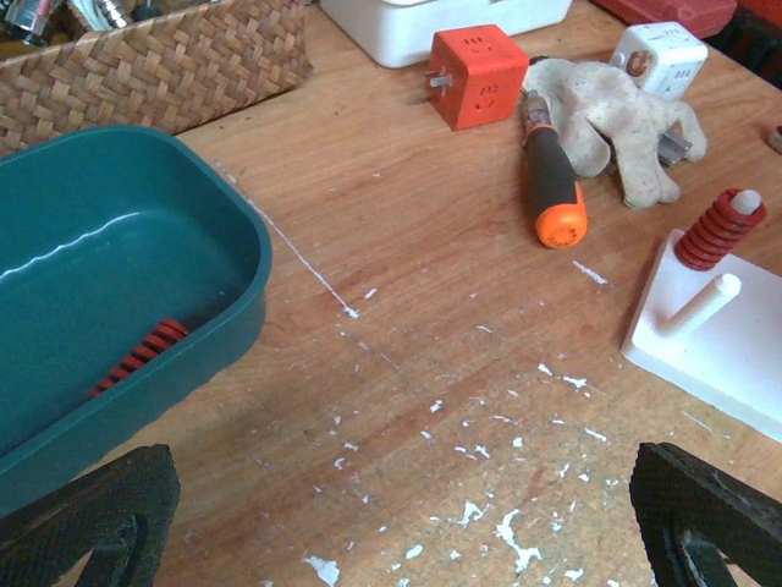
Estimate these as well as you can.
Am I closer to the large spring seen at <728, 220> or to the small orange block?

large spring

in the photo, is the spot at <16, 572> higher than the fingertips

no

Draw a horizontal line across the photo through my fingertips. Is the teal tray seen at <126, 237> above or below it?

above

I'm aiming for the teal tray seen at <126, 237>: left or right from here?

left

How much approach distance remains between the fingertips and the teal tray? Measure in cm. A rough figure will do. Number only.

22

